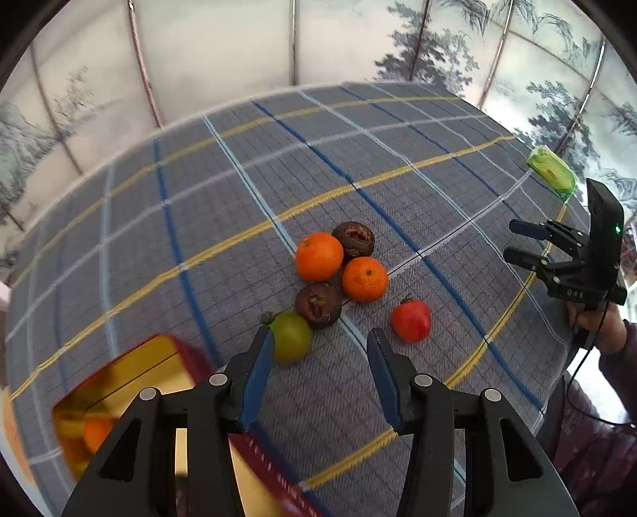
In this photo, which edge of the green fruit near column 293, row 334 faces toward the red fruit near column 412, row 316: right or left? -> right
If the picture were reflected across its vertical centre line, is the green fruit near column 293, row 334 then to the left or right of the red fruit near column 412, row 316? -> right
